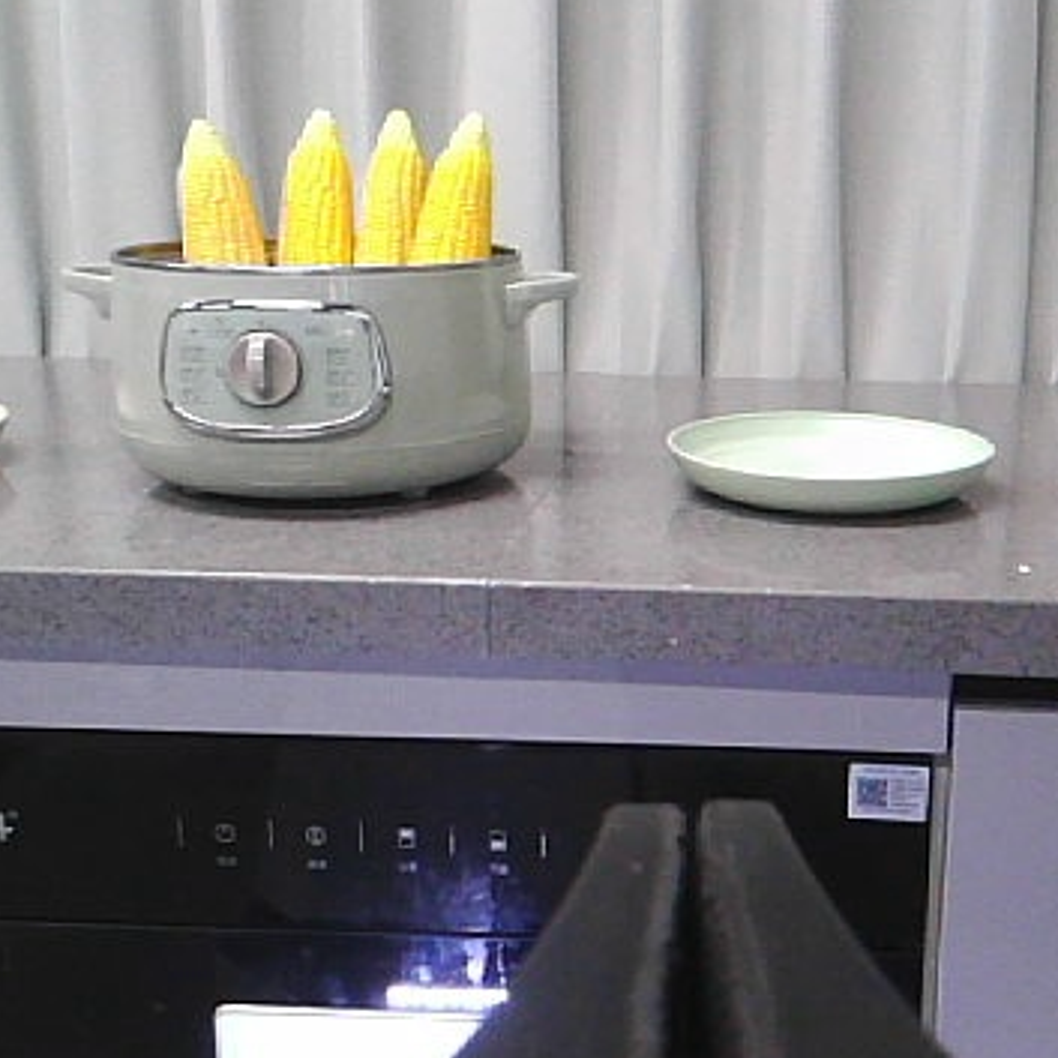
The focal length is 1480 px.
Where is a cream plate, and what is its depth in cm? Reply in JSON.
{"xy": [879, 454], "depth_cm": 95.7}
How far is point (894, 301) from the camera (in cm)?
131.3
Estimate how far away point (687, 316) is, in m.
1.310
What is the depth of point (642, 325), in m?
1.329
